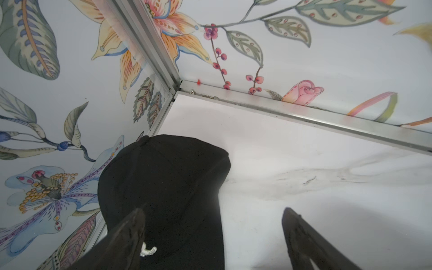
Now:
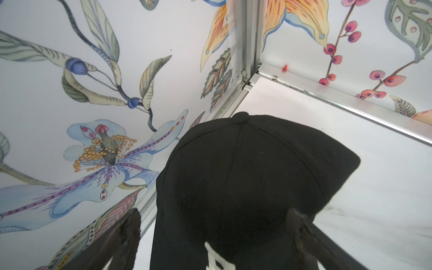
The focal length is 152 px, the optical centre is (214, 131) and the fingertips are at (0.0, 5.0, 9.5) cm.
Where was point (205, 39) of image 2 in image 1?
[118, 80]
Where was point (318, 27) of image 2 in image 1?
[201, 53]
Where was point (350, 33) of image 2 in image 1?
[220, 55]
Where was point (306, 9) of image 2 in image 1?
[188, 43]
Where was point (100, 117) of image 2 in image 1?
[33, 165]
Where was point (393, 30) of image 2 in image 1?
[239, 51]
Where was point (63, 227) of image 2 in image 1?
[25, 261]
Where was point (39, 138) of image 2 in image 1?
out of view
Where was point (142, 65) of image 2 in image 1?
[62, 118]
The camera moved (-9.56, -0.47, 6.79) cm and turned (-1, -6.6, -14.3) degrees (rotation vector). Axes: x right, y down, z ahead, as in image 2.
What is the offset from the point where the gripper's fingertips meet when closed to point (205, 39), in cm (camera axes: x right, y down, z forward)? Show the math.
Same point in image 1: (118, 80)
Lens distortion: small
With the camera's turn undone = (118, 80) rotated by (1, 6.6, 14.3) degrees = (155, 61)
Parallax in x = 155 − 205 = -50 px
Pixels from centre = 155 − 214 = -59 px
Depth = (focal length × move right − pixels from centre × move ahead) / parallax = (152 × (-9.56) − (-59) × 6.79) / (-50) = (-1453.12 − (-400.61)) / (-50) = -1052.51 / (-50) = 21.1 cm
Right of the camera ≈ -1.2 cm
Down from the camera ≈ -12.0 cm
Offset = (right, down, depth) − fingertips = (-1.2, -12.0, 21.1) − (0.0, 5.0, 9.5) = (-1.2, -17.0, 11.6) cm
Would the fingertips close on that exact spot? no
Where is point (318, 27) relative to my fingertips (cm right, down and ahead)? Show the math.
Same point in image 1: (201, 53)
Lens distortion: small
With the camera's turn undone = (201, 53) rotated by (1, 6.6, 14.3) degrees = (239, 51)
Parallax in x = 239 − 318 = -79 px
Pixels from centre = 239 − 214 = 25 px
Depth = (focal length × move right − pixels from centre × move ahead) / parallax = (152 × (-9.56) − 25 × 6.79) / (-79) = (-1453.12 − 169.75) / (-79) = -1622.87 / (-79) = 20.5 cm
Right of the camera ≈ 14.1 cm
Down from the camera ≈ -13.2 cm
Offset = (right, down, depth) − fingertips = (14.1, -13.2, 20.5) − (0.0, 5.0, 9.5) = (14.1, -18.2, 11.0) cm
Would the fingertips close on that exact spot? no
